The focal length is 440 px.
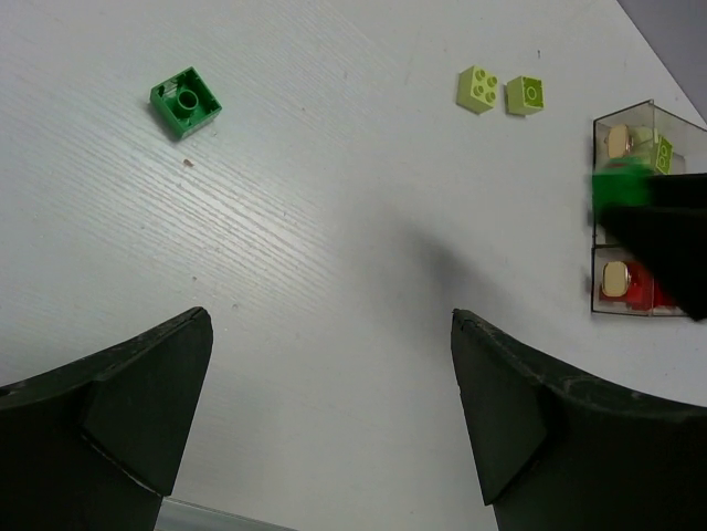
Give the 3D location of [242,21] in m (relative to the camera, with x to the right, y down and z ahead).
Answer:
(-0.077, -0.184, 0.320)

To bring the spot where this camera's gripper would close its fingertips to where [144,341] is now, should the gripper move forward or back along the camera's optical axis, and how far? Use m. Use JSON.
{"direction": "back", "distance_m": 0.040}

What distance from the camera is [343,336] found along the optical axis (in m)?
0.353

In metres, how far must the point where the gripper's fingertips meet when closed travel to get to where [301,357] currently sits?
0.195

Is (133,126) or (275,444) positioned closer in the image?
(133,126)

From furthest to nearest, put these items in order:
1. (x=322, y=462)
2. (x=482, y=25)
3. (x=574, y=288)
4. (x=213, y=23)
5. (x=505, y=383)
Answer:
(x=574, y=288) → (x=482, y=25) → (x=322, y=462) → (x=213, y=23) → (x=505, y=383)

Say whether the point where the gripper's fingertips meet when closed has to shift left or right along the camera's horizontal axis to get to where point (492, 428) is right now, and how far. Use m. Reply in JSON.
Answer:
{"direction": "right", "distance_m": 0.042}

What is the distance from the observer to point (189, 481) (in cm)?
29.4

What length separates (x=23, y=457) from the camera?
0.064 metres

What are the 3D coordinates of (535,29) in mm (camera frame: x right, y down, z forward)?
(212, -268, 479)

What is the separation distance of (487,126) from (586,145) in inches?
6.51

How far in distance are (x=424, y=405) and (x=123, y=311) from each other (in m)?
0.260

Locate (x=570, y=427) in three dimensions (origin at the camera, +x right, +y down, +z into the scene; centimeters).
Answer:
(3.6, 2.6, 7.0)

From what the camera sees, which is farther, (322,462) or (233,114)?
(322,462)

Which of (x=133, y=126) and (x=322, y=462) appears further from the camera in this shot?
(x=322, y=462)

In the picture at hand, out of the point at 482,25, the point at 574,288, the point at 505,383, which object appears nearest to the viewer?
the point at 505,383

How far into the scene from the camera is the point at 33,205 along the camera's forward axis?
10.10 inches

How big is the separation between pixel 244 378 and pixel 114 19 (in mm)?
256

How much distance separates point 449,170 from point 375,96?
0.099 meters

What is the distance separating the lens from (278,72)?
33.3 centimetres

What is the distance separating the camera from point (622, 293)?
1.541ft

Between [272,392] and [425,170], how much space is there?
0.235 m

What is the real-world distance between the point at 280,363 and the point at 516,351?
247mm

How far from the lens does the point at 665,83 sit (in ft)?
2.009

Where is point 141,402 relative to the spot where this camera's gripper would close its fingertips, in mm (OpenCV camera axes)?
(-42, 14, -49)

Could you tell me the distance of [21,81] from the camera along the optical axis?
0.256 metres

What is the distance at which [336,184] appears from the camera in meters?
0.354
